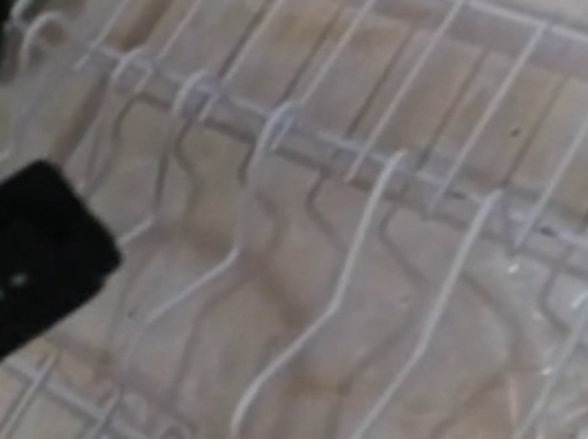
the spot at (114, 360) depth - 38 cm
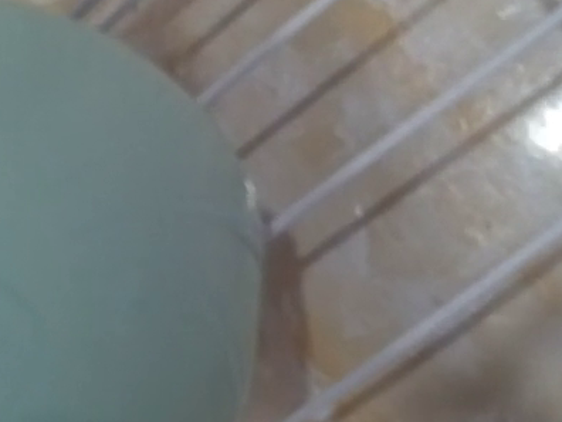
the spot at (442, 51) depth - 15 cm
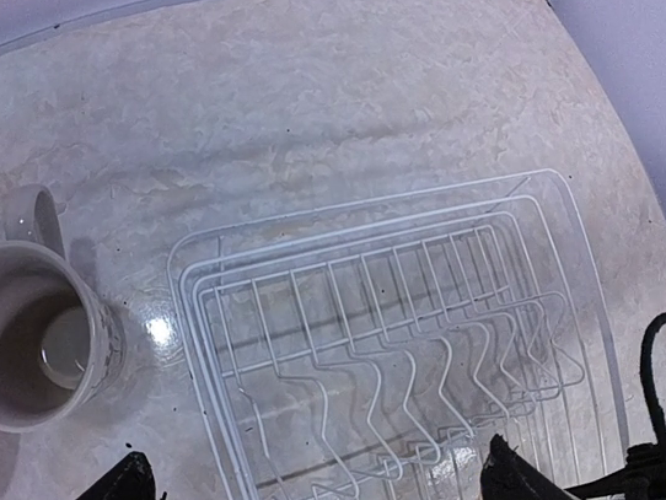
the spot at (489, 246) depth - 42 cm
